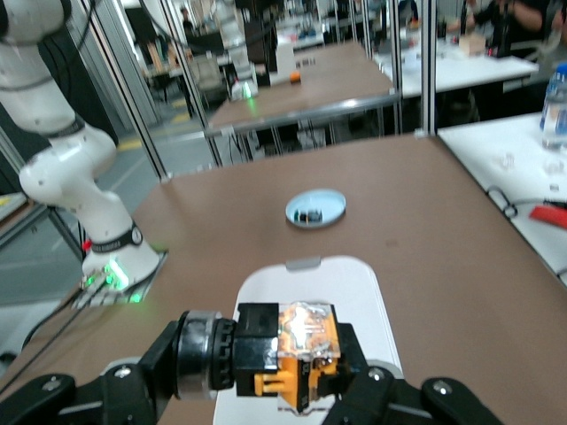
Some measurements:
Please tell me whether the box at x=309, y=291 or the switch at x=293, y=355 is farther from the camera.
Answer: the box
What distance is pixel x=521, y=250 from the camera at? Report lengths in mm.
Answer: 755 millimetres
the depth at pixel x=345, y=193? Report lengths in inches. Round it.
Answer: 44 inches
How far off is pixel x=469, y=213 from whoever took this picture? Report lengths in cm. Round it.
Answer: 90 centimetres
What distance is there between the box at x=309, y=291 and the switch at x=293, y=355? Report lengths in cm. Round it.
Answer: 46 centimetres
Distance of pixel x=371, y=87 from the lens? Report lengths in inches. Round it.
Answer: 85 inches
